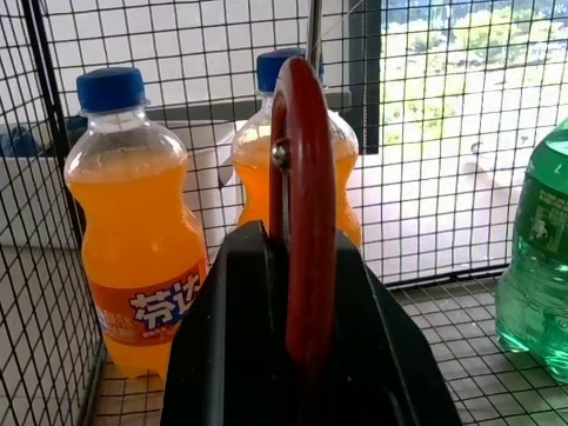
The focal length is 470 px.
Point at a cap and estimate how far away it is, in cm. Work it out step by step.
Location: (106, 90)
Opposite edges: (77, 94), (143, 85)
Apparent size = √((143 - 77)² + (94 - 85)²) = 67 px
Physical size ≈ 2.8 cm
Distance = focal length × physical size / apparent size = 470 × 2.8 / 67 = 19.6 cm
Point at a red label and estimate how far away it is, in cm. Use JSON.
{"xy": [135, 315], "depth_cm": 21.8}
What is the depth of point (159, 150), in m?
0.210
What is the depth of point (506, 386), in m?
0.226
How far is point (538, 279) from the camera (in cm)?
24.1
